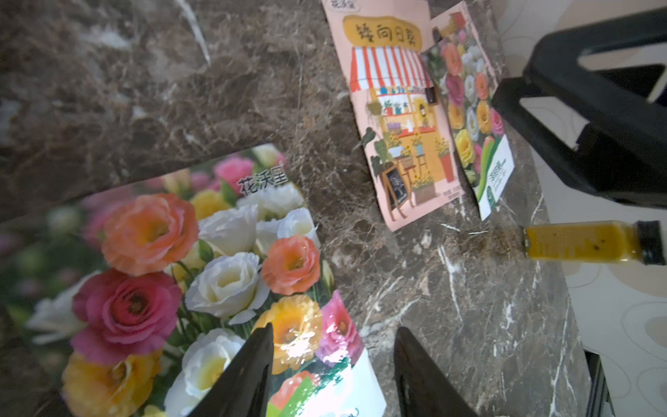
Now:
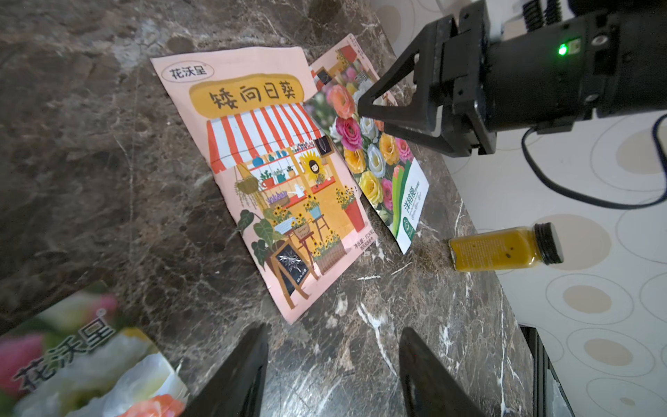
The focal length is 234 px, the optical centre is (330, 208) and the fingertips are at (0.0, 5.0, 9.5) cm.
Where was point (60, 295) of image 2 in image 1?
[258, 143]
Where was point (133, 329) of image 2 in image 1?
[295, 185]
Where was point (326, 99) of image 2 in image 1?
[439, 54]
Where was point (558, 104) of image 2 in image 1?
out of view
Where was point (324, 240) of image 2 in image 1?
[422, 177]
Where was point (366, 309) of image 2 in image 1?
[445, 253]
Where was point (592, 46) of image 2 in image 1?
out of view
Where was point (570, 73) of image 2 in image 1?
out of view
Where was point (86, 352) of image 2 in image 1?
[273, 185]
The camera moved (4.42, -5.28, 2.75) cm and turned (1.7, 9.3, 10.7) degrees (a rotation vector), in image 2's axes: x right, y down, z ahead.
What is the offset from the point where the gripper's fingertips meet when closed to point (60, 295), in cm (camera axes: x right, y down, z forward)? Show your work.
Same point in image 1: (258, 143)
Lens distortion: small
With the camera's turn undone = (258, 143) rotated by (-1.7, -9.3, -10.7) degrees = (204, 165)
Disparity in x = 204 - 60 = 144 px
Pixels from centre = 204 - 330 = -126 px
Depth = (focal length · move right - pixels from centre · move ahead) / disparity = (234 · 4.42 - (-126) · 2.75) / 144 = (1034.28 - (-346.5)) / 144 = 1380.78 / 144 = 9.6 cm
Right of the camera ≈ -11.1 cm
Down from the camera ≈ 3.4 cm
From the fingertips = (right, down, depth) - fingertips = (-11.1, 3.4, 9.6) - (0.0, 5.0, 9.5) = (-11.1, -1.6, 0.1) cm
Would the fingertips close on that exact spot? no
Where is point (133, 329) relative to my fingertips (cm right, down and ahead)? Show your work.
Same point in image 1: (295, 185)
Lens distortion: small
With the camera's turn undone = (295, 185) rotated by (-1.7, -9.3, -10.7) degrees = (252, 202)
Disparity in y = 202 - 329 = -127 px
Pixels from centre = 202 - 208 = -6 px
Depth = (focal length · move down - pixels from centre · move ahead) / disparity = (234 · (-5.28) - (-6) · 2.75) / (-127) = (-1235.52 - (-16.5)) / (-127) = -1219.02 / (-127) = 9.6 cm
Right of the camera ≈ -8.1 cm
Down from the camera ≈ 4.7 cm
From the fingertips = (right, down, depth) - fingertips = (-8.1, 4.7, 9.6) - (0.0, 5.0, 9.5) = (-8.1, -0.3, 0.1) cm
Would the fingertips close on that exact spot? no
